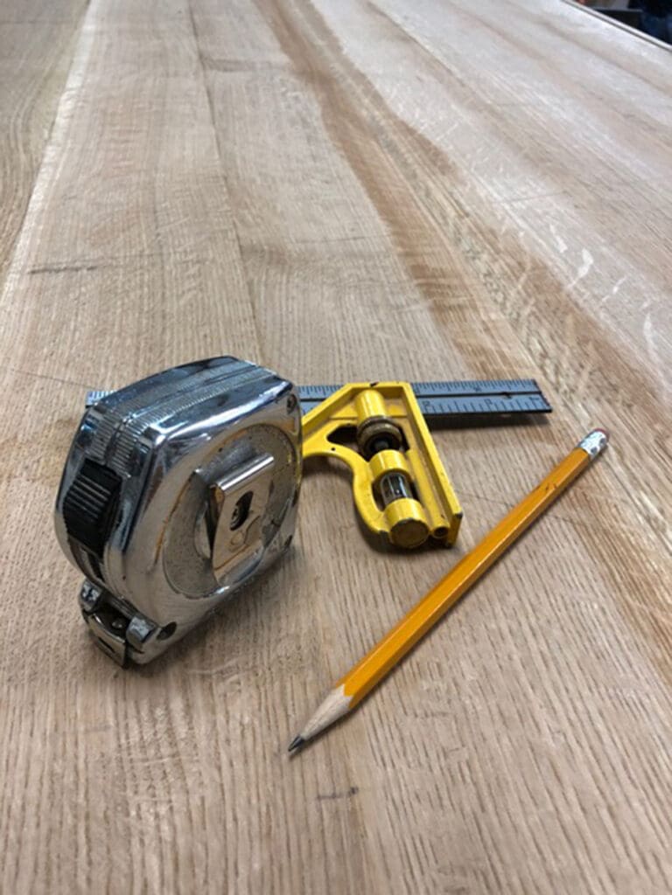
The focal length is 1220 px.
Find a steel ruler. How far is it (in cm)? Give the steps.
Pixel: (441, 398)
Opposite edges: (86, 398), (552, 408)
Size in pixels = sqrt((552 - 86)^2 + (408 - 398)^2) = 466 px
Real size ≈ 15.0 cm
Distance from the camera = focal length * real size / size in pixels = 1220 * 15.0 / 466 = 39.3 cm
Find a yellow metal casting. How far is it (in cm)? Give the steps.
Pixel: (387, 461)
Opposite edges: (339, 389), (444, 544)
Size in pixels = sqrt((444 - 339)^2 + (544 - 389)^2) = 187 px
Real size ≈ 5.4 cm
Distance from the camera = focal length * real size / size in pixels = 1220 * 5.4 / 187 = 35.2 cm
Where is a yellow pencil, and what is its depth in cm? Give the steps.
Pixel: (448, 590)
Opposite edges: (292, 748), (604, 432)
Size in pixels = sqrt((604 - 292)^2 + (748 - 432)^2) = 444 px
Real size ≈ 11.7 cm
Distance from the camera = focal length * real size / size in pixels = 1220 * 11.7 / 444 = 32.1 cm
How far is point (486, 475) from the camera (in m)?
0.369
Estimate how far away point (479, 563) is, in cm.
33.1
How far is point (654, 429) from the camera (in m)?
0.392
